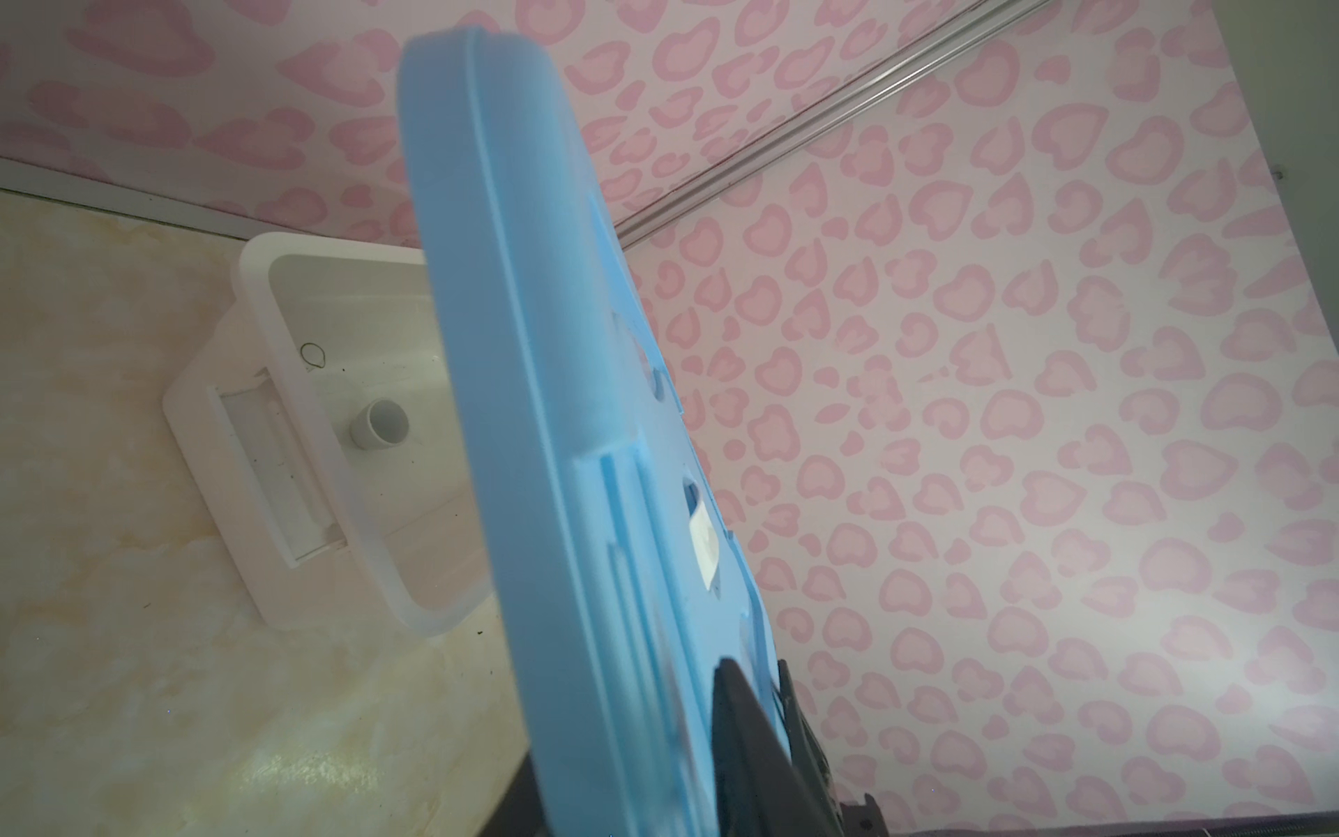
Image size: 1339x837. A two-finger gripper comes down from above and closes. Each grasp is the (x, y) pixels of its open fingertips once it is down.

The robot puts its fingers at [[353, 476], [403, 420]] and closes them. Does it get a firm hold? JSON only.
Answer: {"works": true}

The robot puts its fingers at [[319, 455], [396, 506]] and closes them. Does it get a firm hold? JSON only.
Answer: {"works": false, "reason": "misses"}

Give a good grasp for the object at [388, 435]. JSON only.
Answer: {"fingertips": [[349, 401], [387, 462]]}

